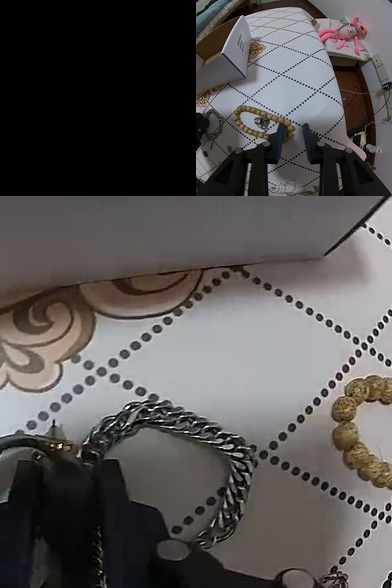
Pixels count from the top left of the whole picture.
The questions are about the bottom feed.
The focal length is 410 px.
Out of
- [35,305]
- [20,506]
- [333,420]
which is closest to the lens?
[20,506]

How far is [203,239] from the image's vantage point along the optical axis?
0.392 feet

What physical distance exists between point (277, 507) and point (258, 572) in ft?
0.077

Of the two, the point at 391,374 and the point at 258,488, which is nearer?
the point at 258,488

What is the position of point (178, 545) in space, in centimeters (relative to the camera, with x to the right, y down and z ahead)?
(-0.2, 3.2, 8.3)

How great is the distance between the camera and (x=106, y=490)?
100 mm

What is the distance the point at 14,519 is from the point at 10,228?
0.226ft

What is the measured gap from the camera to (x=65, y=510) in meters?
0.104

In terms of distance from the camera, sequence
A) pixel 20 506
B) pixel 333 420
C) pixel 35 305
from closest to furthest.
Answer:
1. pixel 20 506
2. pixel 35 305
3. pixel 333 420

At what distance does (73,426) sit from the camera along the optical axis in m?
0.125

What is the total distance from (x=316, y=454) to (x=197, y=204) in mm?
94

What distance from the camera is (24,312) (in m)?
0.126

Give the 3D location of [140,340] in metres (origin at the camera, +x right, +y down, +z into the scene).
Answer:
(-0.018, -0.017, 0.134)

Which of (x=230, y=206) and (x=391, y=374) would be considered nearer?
(x=230, y=206)

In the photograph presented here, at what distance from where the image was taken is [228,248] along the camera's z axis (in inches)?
5.13

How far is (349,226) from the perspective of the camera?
0.131 meters

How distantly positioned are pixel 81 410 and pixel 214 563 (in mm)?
70

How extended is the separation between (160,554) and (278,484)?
0.231 ft

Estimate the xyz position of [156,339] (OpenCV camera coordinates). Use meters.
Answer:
(-0.013, -0.017, 0.136)

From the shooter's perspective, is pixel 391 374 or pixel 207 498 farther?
pixel 391 374

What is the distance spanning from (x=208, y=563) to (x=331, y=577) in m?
0.088

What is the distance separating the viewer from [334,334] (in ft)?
0.504

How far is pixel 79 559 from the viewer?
0.108 meters
